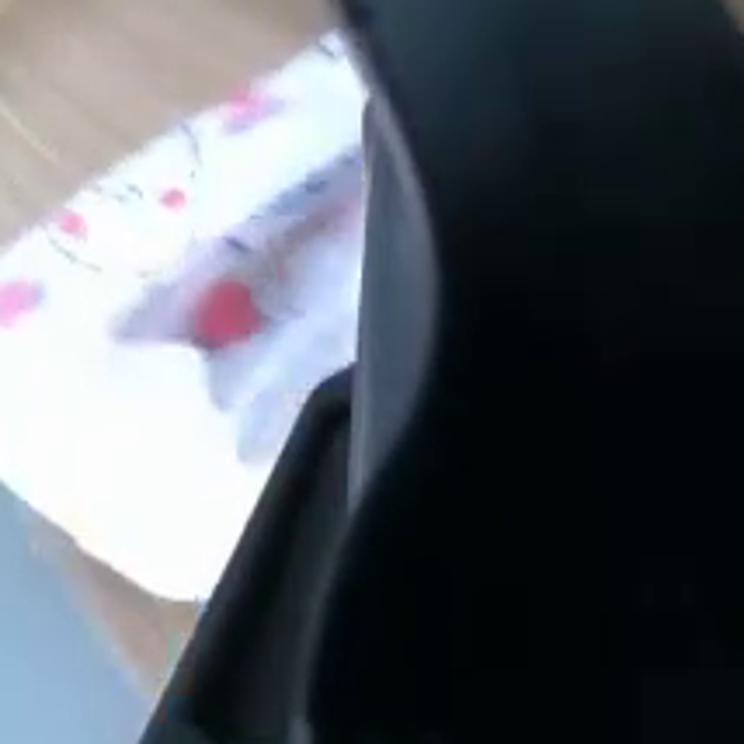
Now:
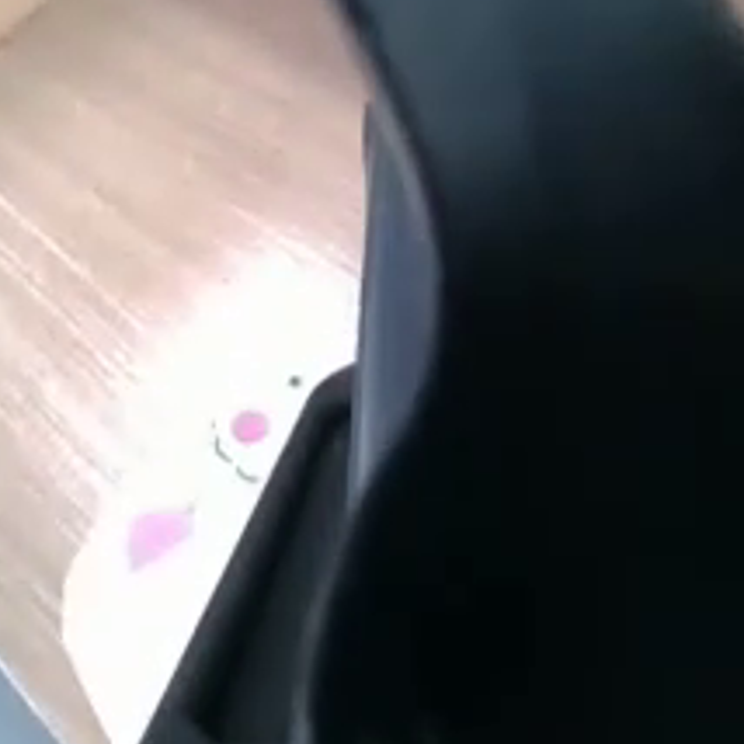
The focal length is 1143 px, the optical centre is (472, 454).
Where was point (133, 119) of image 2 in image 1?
[110, 48]
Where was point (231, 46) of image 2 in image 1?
out of view
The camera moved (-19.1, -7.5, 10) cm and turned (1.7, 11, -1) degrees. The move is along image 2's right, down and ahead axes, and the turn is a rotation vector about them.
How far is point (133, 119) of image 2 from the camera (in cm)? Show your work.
Match in image 1: (110, 48)
Lens distortion: small
Without the rotation = (110, 48) rotated by (-1.7, -11, 1) degrees = (-137, 45)
Shift in x = -137 - 133 = -270 px
Pixels from centre = -137 - 472 = -609 px
Depth = (focal length × move right - pixels from centre × move ahead) / shift = (1143 × (-19.1) - (-609) × 10) / (-270) = (-21831.3 - (-6090)) / (-270) = -15741.3 / (-270) = 58.3 cm
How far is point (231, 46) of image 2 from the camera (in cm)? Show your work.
Match in image 1: out of view, so can't triangulate
Estimated depth ≈ 58.8 cm
